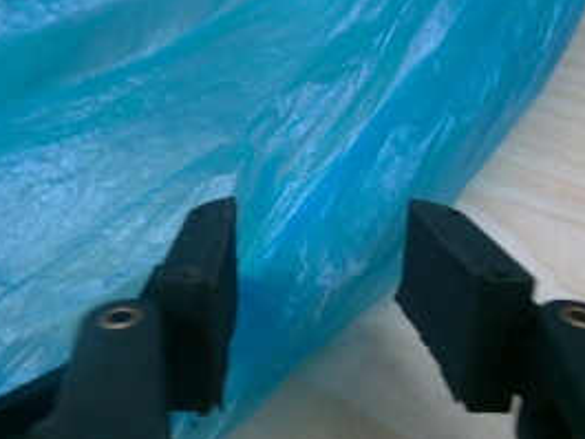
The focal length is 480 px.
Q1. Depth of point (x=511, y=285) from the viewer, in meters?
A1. approx. 0.070 meters

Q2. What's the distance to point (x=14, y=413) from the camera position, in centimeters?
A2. approx. 6.2 centimeters

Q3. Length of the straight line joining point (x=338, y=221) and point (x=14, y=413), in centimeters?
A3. approx. 7.3 centimeters

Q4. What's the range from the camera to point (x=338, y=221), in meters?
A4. approx. 0.112 meters

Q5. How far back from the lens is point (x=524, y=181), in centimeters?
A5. approx. 14.6 centimeters

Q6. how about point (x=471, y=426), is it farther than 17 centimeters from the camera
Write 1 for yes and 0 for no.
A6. 0

